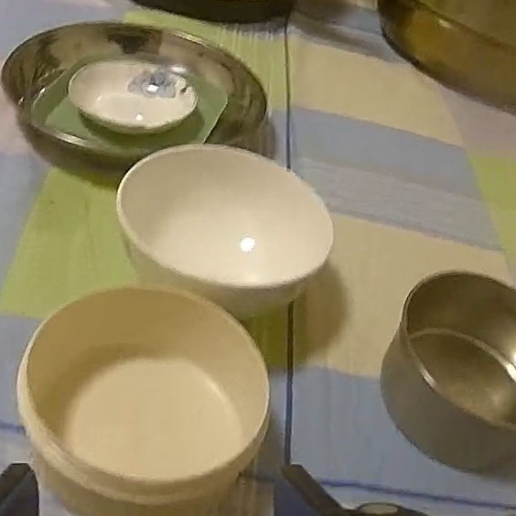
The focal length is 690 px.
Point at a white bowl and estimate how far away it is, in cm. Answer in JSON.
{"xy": [226, 241], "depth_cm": 41.3}
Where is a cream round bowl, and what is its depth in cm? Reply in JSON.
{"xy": [144, 397], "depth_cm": 35.8}
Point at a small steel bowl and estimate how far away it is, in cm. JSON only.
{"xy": [478, 365], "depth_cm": 39.6}
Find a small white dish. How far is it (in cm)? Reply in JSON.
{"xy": [139, 100], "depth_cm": 55.4}
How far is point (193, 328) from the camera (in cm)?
35.6
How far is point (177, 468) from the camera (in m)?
0.333
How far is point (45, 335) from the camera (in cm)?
32.4
